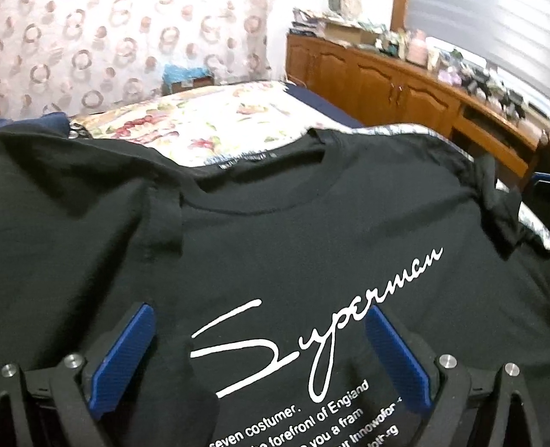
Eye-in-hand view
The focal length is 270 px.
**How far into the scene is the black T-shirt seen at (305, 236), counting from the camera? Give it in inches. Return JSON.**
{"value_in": 7.3}

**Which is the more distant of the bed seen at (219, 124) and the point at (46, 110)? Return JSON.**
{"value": "point at (46, 110)"}

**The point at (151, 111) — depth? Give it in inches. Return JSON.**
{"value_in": 39.7}

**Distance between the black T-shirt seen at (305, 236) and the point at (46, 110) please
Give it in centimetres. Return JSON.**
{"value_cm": 203.4}

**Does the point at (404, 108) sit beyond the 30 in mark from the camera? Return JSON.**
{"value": true}

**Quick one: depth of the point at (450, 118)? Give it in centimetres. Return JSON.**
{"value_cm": 103.2}

